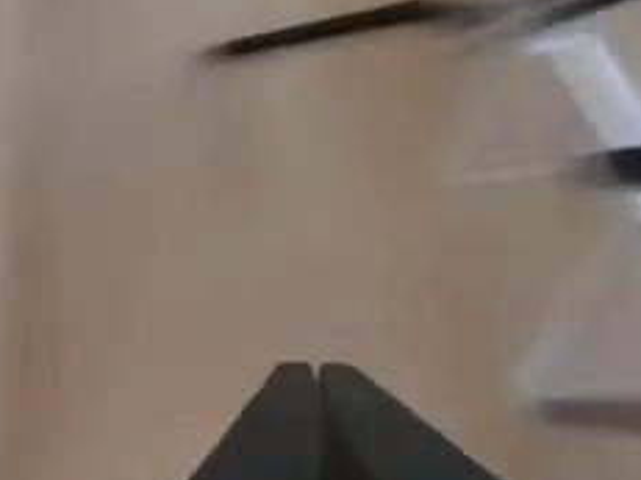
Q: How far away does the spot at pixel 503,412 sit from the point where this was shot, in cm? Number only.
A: 23.3
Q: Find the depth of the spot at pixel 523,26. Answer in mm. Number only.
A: 302
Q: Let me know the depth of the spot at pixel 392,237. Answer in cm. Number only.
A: 25.9
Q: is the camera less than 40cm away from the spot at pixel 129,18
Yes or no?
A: Yes.
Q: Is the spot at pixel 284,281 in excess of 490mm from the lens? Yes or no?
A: No.
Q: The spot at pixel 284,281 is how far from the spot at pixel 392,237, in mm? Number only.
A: 34
